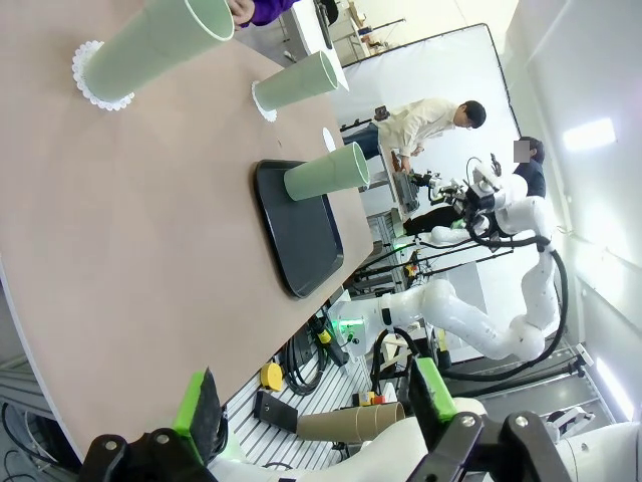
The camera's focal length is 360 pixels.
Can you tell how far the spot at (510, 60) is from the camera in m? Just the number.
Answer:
3.99
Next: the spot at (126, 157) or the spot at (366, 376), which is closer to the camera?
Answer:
spot at (126, 157)
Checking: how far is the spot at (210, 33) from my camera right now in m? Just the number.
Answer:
0.27
